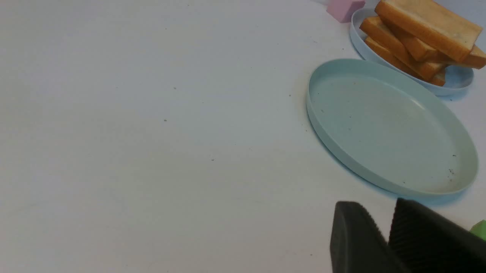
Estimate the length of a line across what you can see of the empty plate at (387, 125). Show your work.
True size ≈ 18.2 cm
Opposite edges: (309, 79), (472, 183)
Size in the image = sqrt((472 - 309)^2 + (183 - 79)^2) = 193 px
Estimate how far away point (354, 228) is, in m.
0.097
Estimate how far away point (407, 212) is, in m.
0.105
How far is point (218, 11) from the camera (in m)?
0.429
